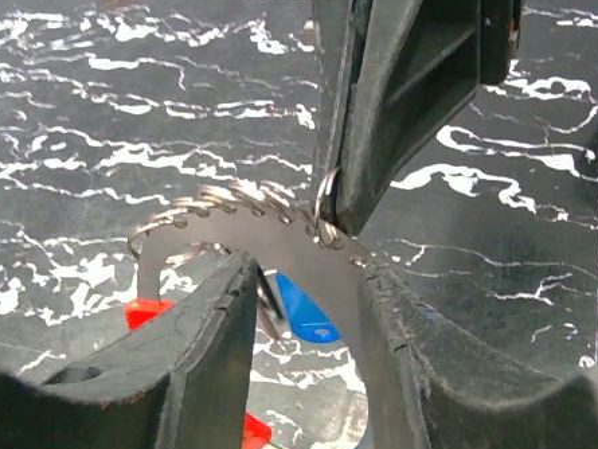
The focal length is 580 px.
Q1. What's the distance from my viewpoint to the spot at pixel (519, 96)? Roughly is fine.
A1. 398 millimeters

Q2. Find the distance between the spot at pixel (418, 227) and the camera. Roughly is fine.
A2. 333 millimeters

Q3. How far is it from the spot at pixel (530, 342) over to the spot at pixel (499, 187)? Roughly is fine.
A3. 104 millimeters

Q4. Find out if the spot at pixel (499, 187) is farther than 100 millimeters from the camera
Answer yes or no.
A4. yes

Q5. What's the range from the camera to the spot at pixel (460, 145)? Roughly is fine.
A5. 373 millimeters

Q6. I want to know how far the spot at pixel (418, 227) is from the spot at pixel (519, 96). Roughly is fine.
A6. 141 millimeters

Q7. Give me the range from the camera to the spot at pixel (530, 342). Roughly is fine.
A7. 275 millimeters

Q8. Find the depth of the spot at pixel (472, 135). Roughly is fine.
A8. 378 millimeters

